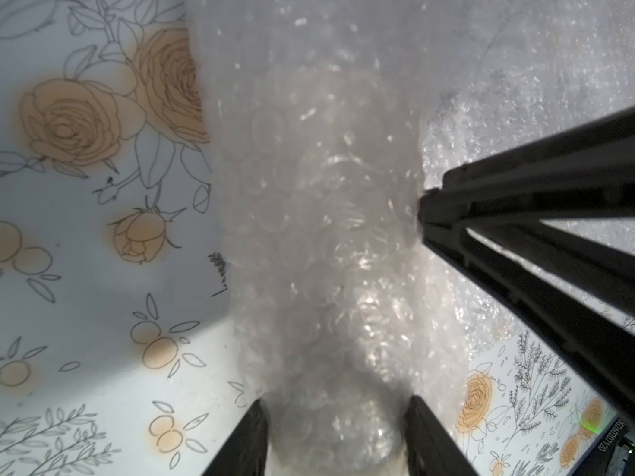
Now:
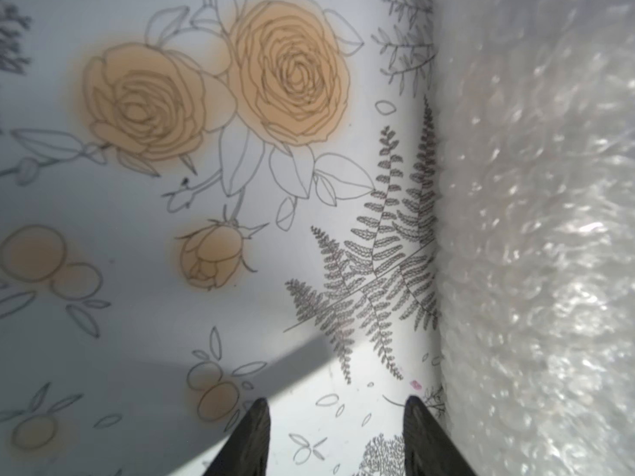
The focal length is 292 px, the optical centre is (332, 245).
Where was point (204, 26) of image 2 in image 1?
[110, 57]
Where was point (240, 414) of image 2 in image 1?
[180, 364]
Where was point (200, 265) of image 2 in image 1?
[130, 244]
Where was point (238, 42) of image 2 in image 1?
[141, 66]
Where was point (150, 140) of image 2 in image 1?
[77, 150]
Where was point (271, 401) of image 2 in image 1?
[206, 353]
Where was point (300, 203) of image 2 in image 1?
[213, 189]
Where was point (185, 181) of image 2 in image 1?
[110, 179]
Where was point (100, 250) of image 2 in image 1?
[48, 237]
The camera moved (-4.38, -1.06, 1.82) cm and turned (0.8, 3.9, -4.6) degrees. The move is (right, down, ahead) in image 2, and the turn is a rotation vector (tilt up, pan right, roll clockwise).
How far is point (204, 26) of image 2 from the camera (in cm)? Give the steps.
Match in image 1: (110, 57)
Lens distortion: small, but non-square pixels can throw off triangulation
Estimated depth ≈ 7.7 cm
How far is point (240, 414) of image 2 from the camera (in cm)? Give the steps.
Match in image 1: (180, 364)
Lens distortion: small, but non-square pixels can throw off triangulation
Estimated depth ≈ 9.7 cm
